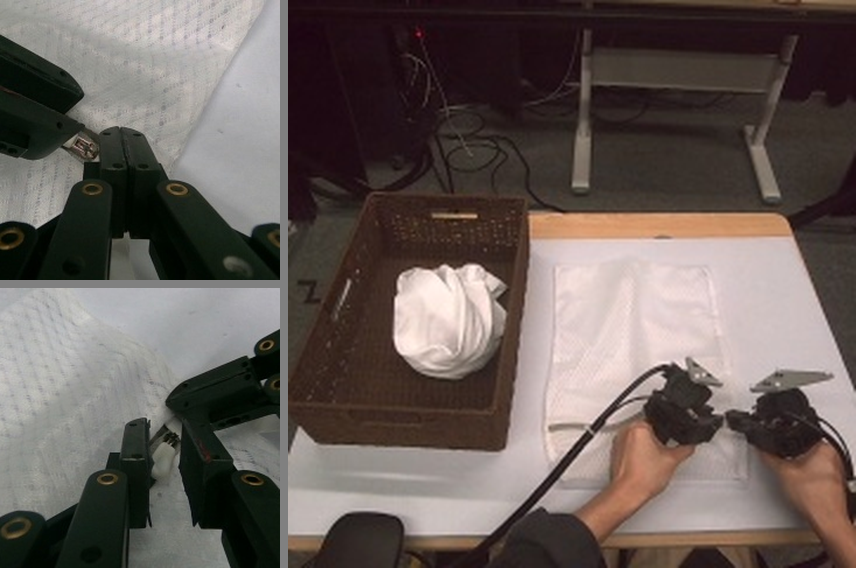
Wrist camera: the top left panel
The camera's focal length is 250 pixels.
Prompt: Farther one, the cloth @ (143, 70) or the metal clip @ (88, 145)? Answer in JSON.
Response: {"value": "cloth"}

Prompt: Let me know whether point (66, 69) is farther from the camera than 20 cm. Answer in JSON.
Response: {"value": false}

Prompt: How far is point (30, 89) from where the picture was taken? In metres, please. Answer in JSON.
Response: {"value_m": 0.097}

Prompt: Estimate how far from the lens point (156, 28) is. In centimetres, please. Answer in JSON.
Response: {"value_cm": 13.4}

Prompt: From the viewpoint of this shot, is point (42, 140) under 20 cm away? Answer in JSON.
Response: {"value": true}

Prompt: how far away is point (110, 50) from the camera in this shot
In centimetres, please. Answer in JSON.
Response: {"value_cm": 12.7}

